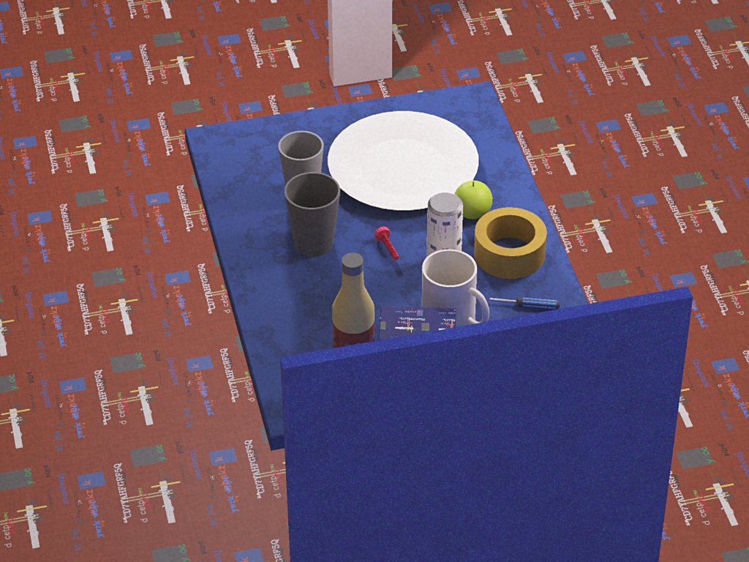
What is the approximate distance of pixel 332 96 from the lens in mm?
4923

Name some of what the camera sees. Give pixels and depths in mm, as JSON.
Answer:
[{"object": "can", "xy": [444, 222], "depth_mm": 3369}, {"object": "bolt", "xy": [384, 237], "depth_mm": 3494}]

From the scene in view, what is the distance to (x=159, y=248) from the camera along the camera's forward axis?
15.015ft

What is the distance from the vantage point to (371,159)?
3.65 m

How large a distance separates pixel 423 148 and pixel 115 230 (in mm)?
1138

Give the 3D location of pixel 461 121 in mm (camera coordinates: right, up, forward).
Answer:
(144, 264, 3721)

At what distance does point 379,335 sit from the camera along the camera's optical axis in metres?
3.24

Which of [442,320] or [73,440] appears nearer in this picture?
[442,320]

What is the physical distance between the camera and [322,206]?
11.172ft

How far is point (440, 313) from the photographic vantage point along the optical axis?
10.724 feet

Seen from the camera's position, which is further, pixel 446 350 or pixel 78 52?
pixel 78 52

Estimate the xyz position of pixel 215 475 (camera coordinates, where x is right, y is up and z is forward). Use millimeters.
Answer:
(-292, -357, 4137)

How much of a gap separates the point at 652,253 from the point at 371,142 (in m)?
1.06

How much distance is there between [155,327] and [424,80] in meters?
0.94

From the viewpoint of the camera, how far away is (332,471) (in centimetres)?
299.6

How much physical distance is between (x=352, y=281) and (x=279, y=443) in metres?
0.27

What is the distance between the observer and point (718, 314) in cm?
443.2

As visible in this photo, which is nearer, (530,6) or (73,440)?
(73,440)
